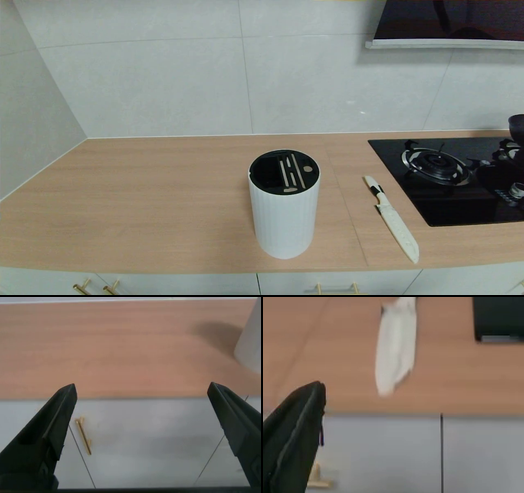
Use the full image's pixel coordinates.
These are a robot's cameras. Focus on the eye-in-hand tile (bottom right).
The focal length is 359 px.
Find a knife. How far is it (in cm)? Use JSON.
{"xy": [398, 330], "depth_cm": 37.8}
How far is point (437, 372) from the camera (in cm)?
35.0
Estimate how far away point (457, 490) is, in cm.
42.9
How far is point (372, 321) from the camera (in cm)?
41.7
